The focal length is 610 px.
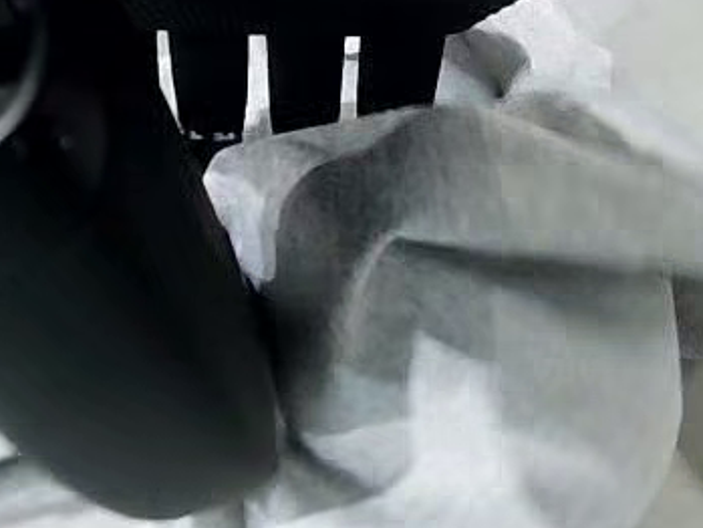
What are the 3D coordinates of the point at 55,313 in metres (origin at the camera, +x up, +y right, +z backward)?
(-0.005, -0.029, -0.057)

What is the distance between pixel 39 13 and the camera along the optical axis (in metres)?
0.048

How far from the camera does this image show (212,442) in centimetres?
8.0

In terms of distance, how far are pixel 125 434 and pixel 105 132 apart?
3.7 cm

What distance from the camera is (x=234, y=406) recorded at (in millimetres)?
80

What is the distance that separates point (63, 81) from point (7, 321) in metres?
0.024

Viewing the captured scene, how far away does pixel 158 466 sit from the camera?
0.077 m

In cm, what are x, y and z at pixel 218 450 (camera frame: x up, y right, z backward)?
(-2.5, -1.8, -8.1)

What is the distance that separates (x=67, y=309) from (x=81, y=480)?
3.2cm

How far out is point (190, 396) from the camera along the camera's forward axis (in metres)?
0.073

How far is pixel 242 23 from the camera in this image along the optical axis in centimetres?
7.1

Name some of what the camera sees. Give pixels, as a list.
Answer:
- cloth (478, 299)

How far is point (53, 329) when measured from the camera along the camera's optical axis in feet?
0.189

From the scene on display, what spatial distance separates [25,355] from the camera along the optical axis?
0.192 feet
